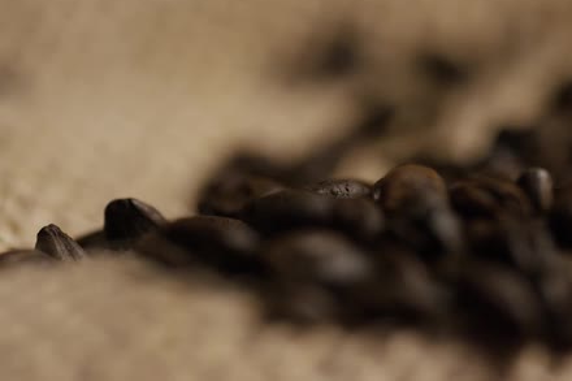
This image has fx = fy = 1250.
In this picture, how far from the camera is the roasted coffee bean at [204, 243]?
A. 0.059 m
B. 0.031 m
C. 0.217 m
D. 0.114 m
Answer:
D
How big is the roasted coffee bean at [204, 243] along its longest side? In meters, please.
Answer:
0.011 m.
